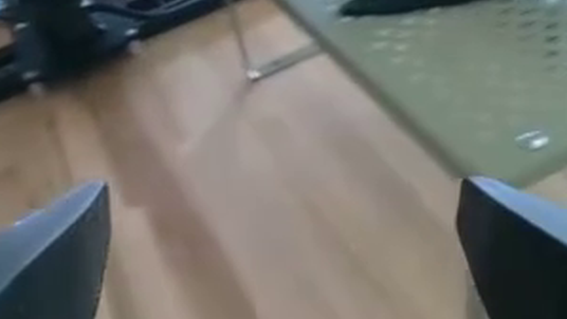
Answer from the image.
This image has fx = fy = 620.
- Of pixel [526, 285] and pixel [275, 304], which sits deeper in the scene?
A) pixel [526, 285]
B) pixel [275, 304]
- B
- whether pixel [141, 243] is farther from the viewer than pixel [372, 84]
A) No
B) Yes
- B
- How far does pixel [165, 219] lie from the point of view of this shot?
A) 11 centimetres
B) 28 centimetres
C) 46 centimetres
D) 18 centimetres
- C
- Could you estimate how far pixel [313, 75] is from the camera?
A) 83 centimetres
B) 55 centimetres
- B
